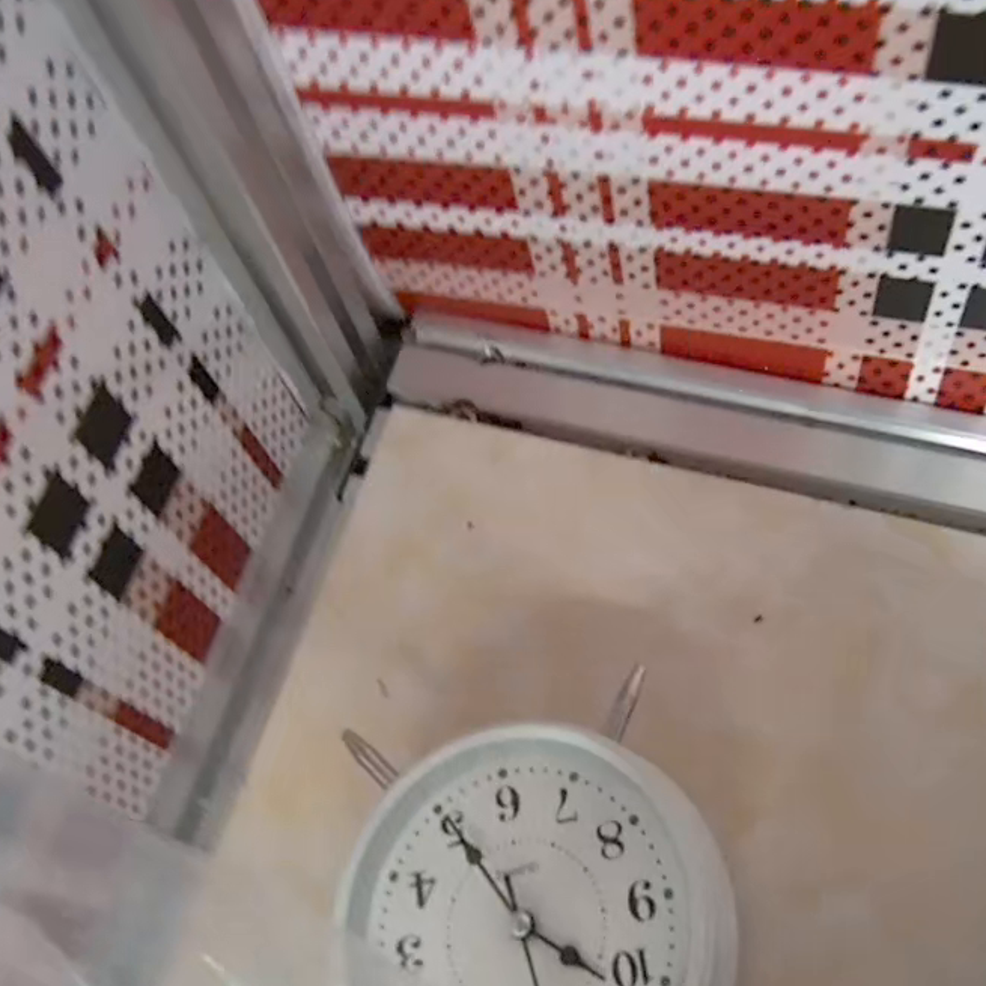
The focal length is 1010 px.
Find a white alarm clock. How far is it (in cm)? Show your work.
Location: (536, 890)
Edges: (345, 950), (725, 867)
Apparent size = sqrt((725 - 345)^2 + (950 - 867)^2) = 389 px
Actual size ≈ 10.5 cm
Depth = focal length * actual size / apparent size = 1010 * 10.5 / 389 = 27.3 cm
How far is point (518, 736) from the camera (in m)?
0.28
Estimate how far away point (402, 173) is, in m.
0.35
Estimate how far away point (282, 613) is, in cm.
39.9
